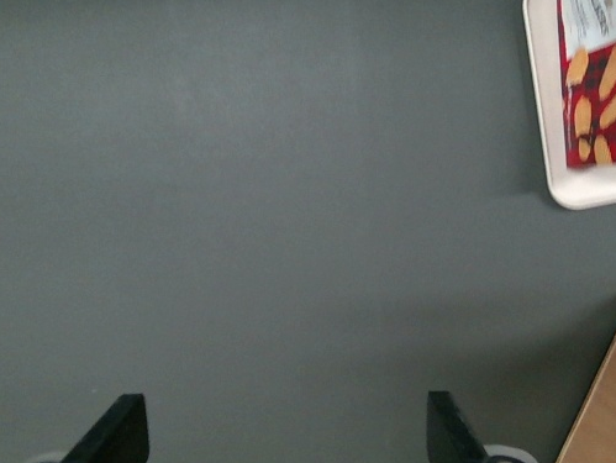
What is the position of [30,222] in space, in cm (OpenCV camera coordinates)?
(-34.8, -1.1, 60.6)

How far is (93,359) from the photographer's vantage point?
2.035ft

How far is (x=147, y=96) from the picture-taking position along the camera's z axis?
0.58 m

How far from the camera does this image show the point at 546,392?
0.58 m

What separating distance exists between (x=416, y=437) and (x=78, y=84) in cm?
60.4

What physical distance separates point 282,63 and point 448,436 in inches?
20.22

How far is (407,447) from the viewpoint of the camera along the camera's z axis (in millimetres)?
603

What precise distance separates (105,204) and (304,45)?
30.8 cm

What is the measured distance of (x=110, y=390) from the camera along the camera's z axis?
0.62m

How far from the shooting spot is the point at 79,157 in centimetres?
59.2

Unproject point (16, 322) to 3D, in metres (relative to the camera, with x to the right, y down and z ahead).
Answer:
(-0.377, 0.119, 0.622)

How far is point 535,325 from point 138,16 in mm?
600

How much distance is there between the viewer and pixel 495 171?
0.56 meters

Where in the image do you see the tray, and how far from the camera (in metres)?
(593, 193), 0.550 metres

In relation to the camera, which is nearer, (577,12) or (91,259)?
(577,12)

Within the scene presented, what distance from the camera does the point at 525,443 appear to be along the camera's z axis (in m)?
0.59

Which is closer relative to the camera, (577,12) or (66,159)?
(577,12)
